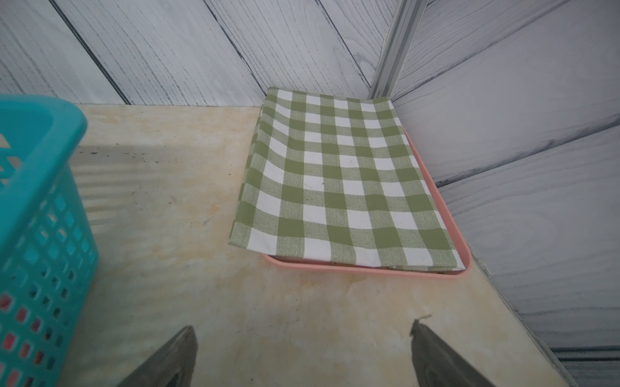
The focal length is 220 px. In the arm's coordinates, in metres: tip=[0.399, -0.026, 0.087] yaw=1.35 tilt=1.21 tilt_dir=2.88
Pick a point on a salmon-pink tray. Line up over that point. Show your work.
Salmon-pink tray: pixel (368, 270)
Spot straight below the gripper: (293, 360)
Gap right in the image: about 0.060 m
Gap up in the image: about 0.061 m
Image right, in the arm's axes = (cos(yaw), sin(yaw)) = (cos(1.35), sin(1.35)) = (0.219, 0.976)
Image up, in the arm's axes = (-sin(yaw), cos(yaw)) = (-0.976, 0.219)
Move = gap right * image right + gap up * image up = 0.060 * (0.219, 0.976) + 0.061 * (-0.976, 0.219) = (-0.046, 0.072) m
New position = tip + move = (0.399, -0.026) + (-0.046, 0.072) = (0.353, 0.046) m
Distance to move = sqrt((-0.046)^2 + 0.072^2) = 0.085 m
Lined up before moving (within 0.02 m)? 0.085 >= 0.02, so no
